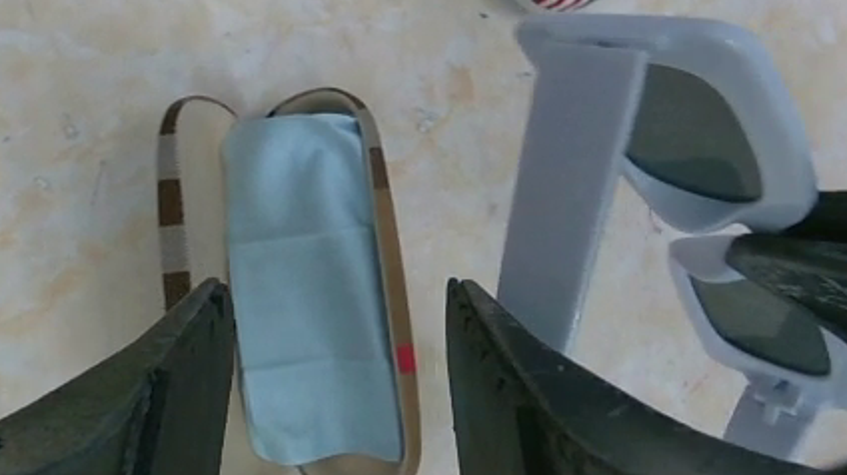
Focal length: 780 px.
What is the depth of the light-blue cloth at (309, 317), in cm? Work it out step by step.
Real span: about 13.4 cm
Edges: (285, 116), (327, 455)
Span in the image = sqrt((327 - 285)^2 + (455 - 116)^2) = 342 px
Depth = focal length * real span / span in the image = 780 * 13.4 / 342 = 30.6 cm
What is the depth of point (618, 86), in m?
0.12
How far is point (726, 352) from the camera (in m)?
0.21
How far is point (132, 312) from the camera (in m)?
0.31
